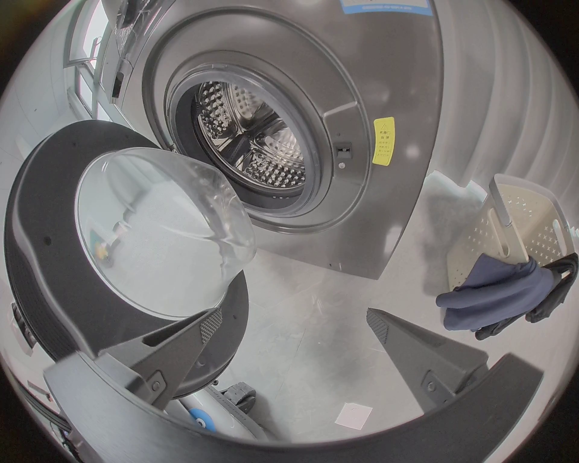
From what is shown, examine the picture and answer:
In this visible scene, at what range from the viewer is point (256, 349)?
48.6 cm

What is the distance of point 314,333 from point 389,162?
1.713 feet

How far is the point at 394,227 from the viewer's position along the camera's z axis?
233 millimetres

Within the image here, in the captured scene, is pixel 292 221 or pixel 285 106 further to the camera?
pixel 292 221

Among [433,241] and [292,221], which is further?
[433,241]

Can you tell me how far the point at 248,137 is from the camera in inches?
21.36

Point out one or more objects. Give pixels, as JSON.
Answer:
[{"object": "open door", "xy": [48, 259]}, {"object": "navy garment", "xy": [489, 292]}, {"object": "small white paper scrap", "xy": [353, 417]}, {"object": "basket", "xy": [531, 218]}]

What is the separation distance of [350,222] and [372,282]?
0.341 metres

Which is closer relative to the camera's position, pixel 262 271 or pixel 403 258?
pixel 403 258

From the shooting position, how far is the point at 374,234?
272 millimetres

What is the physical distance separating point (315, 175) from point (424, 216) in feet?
2.032

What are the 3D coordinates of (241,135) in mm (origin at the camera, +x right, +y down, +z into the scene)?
(-186, -367, 530)

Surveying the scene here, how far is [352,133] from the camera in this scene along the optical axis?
0.478ft

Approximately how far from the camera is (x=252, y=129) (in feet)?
1.717

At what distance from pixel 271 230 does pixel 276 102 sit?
1.126 feet

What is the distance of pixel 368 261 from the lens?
14.84 inches

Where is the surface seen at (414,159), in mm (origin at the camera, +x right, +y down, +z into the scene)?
(134, -77, 132)

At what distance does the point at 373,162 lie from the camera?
0.522ft
